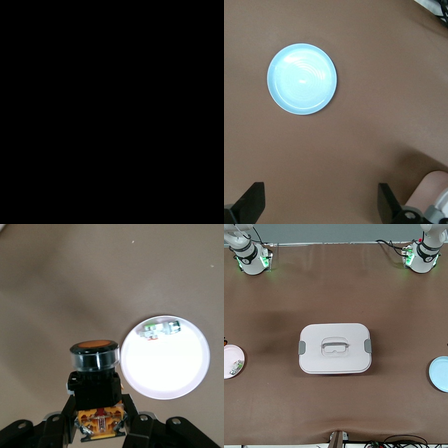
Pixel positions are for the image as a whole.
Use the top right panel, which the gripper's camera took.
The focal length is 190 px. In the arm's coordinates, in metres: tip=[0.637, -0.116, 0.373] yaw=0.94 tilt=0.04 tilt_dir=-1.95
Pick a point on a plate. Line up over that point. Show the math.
Plate: pixel (302, 78)
Where the gripper would land: (334, 129)
Error right in the image ≈ -0.086 m
Error up in the image ≈ 0.143 m
Image right, in the arm's axes = (cos(yaw), sin(yaw)) = (cos(0.94), sin(0.94)) = (0.590, 0.808)
Image up, in the arm's axes = (-sin(yaw), cos(yaw)) = (-0.808, 0.590)
Move = error right · image right + error up · image up = -0.086 · (0.590, 0.808) + 0.143 · (-0.808, 0.590) = (-0.166, 0.015) m
New position = tip + move = (0.637, -0.116) + (-0.166, 0.015) = (0.471, -0.101) m
Length of the move = √((-0.166)² + 0.015²) = 0.167 m
Lined up already (within 0.02 m)? 0.167 ≥ 0.02, so no
